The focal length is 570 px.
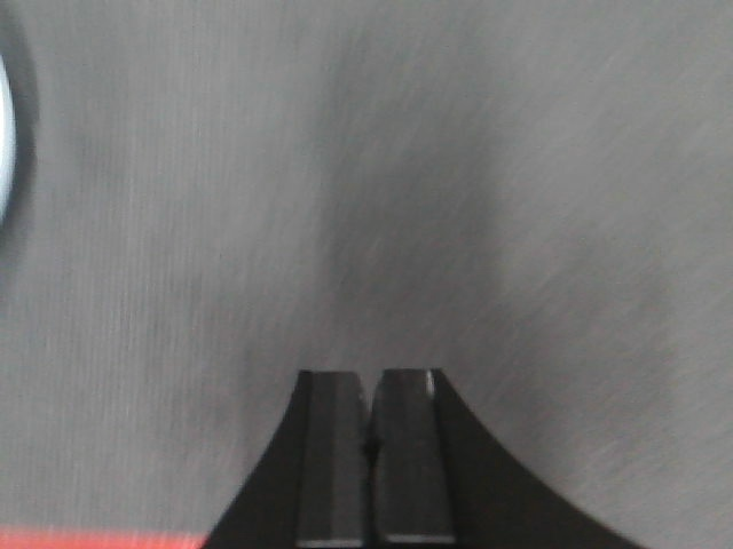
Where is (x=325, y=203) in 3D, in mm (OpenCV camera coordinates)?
(-14, -18, 195)

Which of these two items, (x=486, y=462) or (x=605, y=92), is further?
(x=605, y=92)

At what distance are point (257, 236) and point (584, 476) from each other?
0.144 meters

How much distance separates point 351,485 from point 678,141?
6.85 inches

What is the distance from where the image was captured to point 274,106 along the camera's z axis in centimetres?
19.7

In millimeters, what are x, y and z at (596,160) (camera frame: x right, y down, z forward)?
(79, -33, 196)

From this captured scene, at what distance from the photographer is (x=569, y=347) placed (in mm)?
198

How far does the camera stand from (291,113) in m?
0.197

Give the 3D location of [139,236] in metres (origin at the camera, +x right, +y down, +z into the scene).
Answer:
(-0.080, -0.007, 0.200)

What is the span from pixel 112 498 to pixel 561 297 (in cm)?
18.0

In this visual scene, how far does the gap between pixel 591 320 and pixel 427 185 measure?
0.074 metres

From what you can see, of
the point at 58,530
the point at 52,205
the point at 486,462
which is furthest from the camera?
the point at 58,530

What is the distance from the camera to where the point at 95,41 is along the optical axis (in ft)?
0.643

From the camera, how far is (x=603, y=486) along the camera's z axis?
20.1 centimetres

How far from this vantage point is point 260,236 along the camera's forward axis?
0.194m

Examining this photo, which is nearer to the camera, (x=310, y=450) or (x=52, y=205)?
(x=310, y=450)

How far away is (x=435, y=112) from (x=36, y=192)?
0.138 meters

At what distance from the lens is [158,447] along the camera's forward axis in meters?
0.208

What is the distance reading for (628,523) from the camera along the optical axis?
7.53 inches

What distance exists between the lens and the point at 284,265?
19.3cm

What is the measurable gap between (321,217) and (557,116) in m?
0.089

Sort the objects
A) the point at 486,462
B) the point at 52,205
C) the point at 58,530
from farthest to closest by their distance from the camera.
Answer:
1. the point at 58,530
2. the point at 52,205
3. the point at 486,462

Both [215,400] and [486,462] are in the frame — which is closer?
[486,462]
